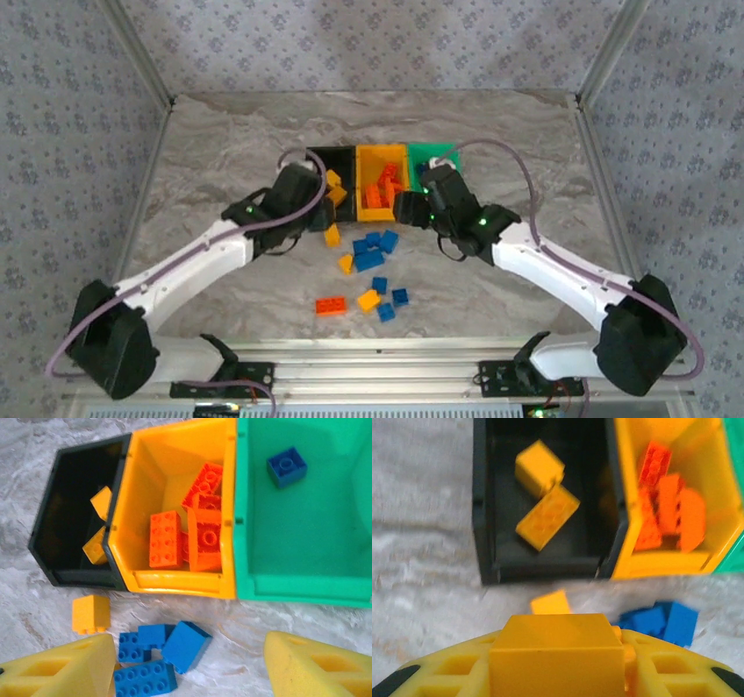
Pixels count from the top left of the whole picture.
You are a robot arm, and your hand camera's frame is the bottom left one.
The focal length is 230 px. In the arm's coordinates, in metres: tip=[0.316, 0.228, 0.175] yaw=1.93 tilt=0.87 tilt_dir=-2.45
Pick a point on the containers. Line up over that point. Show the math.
Containers: at (174, 582)
Spot straight below the gripper: (244, 643)
Gap right in the image ≈ -0.058 m
Gap up in the image ≈ 0.059 m
Image right, in the arm's axes = (cos(yaw), sin(yaw)) = (cos(1.93), sin(1.93)) = (-0.352, 0.936)
Image up, in the arm's axes = (-sin(yaw), cos(yaw)) = (-0.936, -0.352)
Move = gap right · image right + gap up · image up = -0.058 · (-0.352, 0.936) + 0.059 · (-0.936, -0.352) = (-0.035, -0.075) m
Target = tip + move = (0.316, 0.228) + (-0.035, -0.075) = (0.281, 0.153) m
Distance to move = √((-0.035)² + (-0.075)²) = 0.083 m
Lined up already (within 0.02 m)? 0.083 ≥ 0.02, so no
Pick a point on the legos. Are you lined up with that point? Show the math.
Legos: at (164, 539)
Spot straight below the gripper: (244, 643)
Gap right in the image ≈ -0.069 m
Gap up in the image ≈ 0.108 m
Image right, in the arm's axes = (cos(yaw), sin(yaw)) = (cos(1.93), sin(1.93)) = (-0.352, 0.936)
Image up, in the arm's axes = (-sin(yaw), cos(yaw)) = (-0.936, -0.352)
Move = gap right · image right + gap up · image up = -0.069 · (-0.352, 0.936) + 0.108 · (-0.936, -0.352) = (-0.077, -0.103) m
Target = tip + move = (0.316, 0.228) + (-0.077, -0.103) = (0.239, 0.125) m
Distance to move = √((-0.077)² + (-0.103)²) = 0.129 m
Lined up (within 0.02 m)? 0.129 ≥ 0.02, so no
